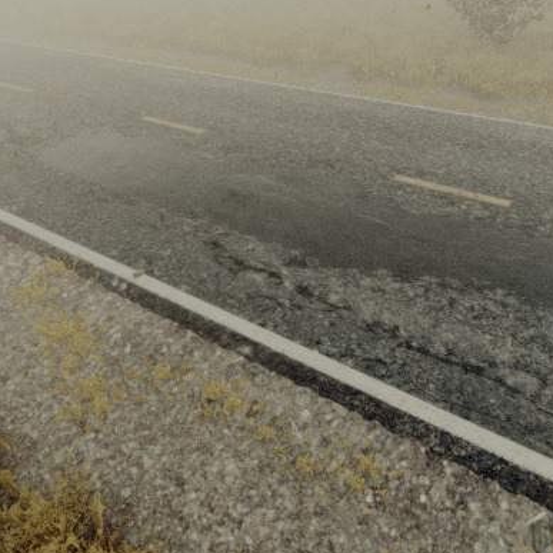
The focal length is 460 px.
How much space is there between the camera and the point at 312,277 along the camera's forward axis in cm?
504

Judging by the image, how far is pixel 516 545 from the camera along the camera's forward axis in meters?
3.25

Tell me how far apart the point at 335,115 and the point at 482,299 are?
543 cm

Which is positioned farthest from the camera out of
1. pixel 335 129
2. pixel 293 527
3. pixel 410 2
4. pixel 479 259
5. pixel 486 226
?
pixel 410 2

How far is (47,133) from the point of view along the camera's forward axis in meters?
8.01

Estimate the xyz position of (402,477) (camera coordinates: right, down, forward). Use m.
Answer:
(0.90, 1.48, 3.55)

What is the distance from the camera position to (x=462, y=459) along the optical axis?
3.64 m

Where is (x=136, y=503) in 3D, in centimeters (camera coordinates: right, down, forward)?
(-103, 165, 327)

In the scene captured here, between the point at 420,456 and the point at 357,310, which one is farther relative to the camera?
the point at 357,310

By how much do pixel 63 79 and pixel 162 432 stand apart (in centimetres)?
1036

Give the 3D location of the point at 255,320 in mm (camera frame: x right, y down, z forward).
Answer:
(-236, 434, 4559)

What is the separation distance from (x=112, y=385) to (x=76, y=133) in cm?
580

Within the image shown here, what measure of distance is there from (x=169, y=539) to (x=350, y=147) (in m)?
6.31

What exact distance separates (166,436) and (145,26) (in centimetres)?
1587

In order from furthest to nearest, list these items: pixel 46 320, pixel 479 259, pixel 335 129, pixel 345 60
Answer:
pixel 345 60 > pixel 335 129 > pixel 479 259 > pixel 46 320

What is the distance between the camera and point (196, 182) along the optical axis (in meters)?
6.63

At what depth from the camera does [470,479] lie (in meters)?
3.56

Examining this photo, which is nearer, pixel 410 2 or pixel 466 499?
pixel 466 499

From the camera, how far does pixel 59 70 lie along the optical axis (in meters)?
11.4

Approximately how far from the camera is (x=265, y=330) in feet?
14.6

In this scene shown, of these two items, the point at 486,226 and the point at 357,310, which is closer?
the point at 357,310

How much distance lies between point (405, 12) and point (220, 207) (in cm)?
1693

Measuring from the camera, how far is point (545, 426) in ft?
12.4
